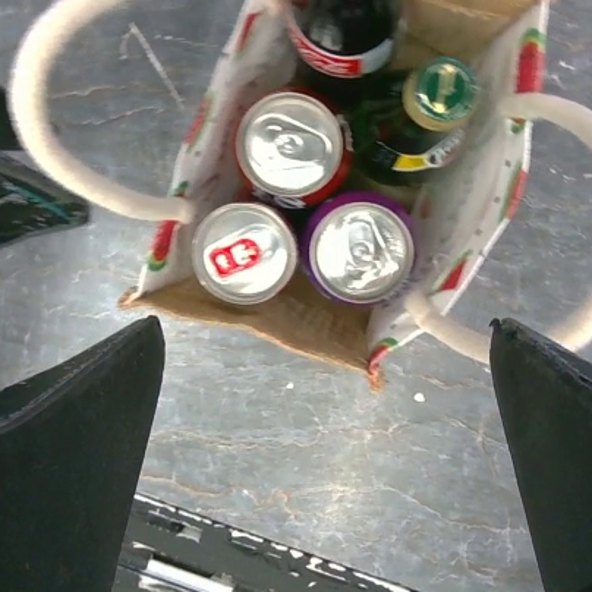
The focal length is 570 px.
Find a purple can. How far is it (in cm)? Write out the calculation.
Location: (359, 246)
Edge pixels: (354, 194), (365, 303)
Size in pixels = √((365 - 354)² + (303 - 194)²) = 110 px
Actual size ≈ 5.9 cm
Depth = focal length × actual size / size in pixels = 570 × 5.9 / 110 = 30.6 cm
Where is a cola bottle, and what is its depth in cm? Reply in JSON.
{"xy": [340, 9], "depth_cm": 24.1}
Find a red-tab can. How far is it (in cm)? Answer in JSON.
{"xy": [245, 252], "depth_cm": 28.7}
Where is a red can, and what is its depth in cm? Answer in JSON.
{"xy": [293, 142], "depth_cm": 29.8}
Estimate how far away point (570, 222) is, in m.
0.418
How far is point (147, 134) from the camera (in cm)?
41.3
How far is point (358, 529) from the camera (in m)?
0.449
